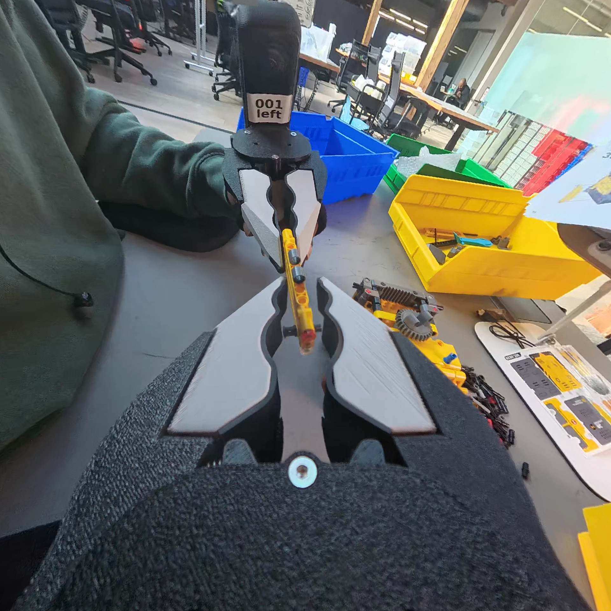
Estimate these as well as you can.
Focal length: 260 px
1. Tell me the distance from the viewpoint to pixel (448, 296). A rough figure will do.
43 cm
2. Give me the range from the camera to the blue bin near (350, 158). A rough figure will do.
47 cm
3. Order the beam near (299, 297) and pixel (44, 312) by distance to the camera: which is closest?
the beam near (299, 297)
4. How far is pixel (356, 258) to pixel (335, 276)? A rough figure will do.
7 cm
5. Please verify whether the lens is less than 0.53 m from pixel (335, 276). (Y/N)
Y
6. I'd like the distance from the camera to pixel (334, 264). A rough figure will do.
40 cm
